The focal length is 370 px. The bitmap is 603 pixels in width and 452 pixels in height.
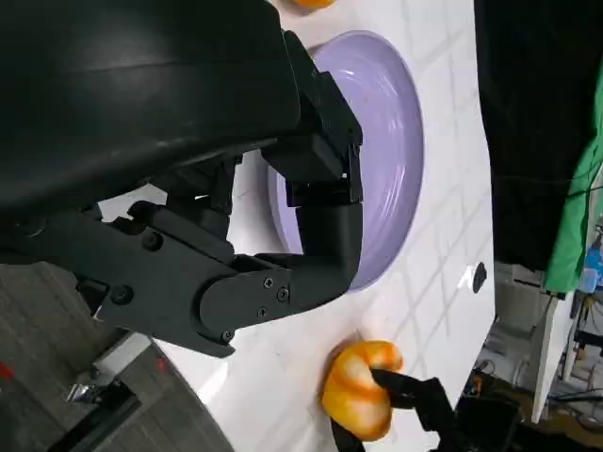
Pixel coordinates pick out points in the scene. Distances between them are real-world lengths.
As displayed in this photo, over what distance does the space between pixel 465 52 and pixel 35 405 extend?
1.01 metres

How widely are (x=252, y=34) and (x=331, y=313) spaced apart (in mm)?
289

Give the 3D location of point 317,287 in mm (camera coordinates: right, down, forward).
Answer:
(3, 18, 111)

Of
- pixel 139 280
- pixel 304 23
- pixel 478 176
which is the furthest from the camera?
pixel 478 176

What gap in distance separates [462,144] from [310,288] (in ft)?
1.48

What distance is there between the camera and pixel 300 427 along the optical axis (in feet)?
1.07

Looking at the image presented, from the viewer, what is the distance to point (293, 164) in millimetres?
109

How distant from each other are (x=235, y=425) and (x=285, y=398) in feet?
0.17

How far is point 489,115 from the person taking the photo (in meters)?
0.81

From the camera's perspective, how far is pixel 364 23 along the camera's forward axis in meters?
0.30

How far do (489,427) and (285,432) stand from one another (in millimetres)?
196

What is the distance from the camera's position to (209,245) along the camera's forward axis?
8.7cm

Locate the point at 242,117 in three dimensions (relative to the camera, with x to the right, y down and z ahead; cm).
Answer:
(-1.1, -2.0, 6.6)

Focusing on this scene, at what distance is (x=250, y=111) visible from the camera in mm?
67

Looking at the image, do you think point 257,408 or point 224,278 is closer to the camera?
point 224,278

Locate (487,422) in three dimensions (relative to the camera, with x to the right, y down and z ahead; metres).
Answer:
(0.173, 0.187, 0.351)

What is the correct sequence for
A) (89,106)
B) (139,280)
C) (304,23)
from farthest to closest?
(304,23) → (139,280) → (89,106)

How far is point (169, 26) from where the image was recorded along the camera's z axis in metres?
0.06

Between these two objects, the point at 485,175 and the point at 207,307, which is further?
the point at 485,175

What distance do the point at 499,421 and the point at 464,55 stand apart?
0.41 metres

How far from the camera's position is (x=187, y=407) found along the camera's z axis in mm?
1039

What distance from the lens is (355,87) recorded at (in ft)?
0.94
